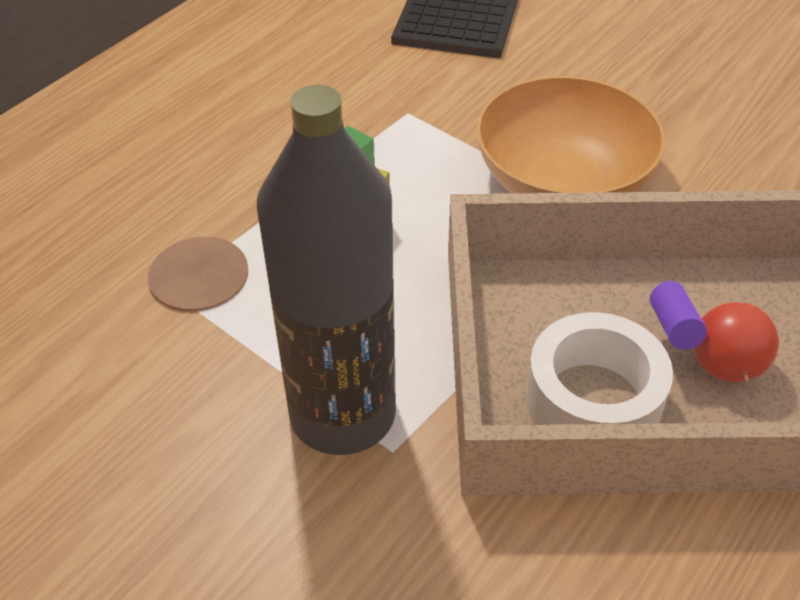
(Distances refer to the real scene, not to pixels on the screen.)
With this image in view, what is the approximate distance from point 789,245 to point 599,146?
21.7 cm

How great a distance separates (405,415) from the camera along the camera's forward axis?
2.669 ft

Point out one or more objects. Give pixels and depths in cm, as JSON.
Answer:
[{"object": "coaster", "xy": [198, 274], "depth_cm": 91.6}]

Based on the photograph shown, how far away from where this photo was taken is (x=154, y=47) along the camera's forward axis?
3.834ft

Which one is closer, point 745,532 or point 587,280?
point 745,532

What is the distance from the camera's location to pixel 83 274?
92.3 cm

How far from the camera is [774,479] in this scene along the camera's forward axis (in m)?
0.750

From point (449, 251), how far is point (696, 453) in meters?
0.293

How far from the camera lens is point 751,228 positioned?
898mm

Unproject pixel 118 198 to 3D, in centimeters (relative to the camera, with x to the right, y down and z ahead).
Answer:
(-28.1, -10.1, 99.3)

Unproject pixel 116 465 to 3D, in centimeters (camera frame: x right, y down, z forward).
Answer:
(-22.3, 13.0, 78.4)

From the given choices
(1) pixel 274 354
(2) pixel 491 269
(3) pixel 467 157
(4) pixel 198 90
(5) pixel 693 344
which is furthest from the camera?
(4) pixel 198 90

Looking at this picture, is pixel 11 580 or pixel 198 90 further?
pixel 198 90

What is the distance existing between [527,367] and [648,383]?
11.1cm

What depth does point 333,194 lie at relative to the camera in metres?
0.605

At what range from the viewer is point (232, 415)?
815 mm

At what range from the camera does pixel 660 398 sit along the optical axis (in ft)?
2.494

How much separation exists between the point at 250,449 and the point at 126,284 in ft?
0.733
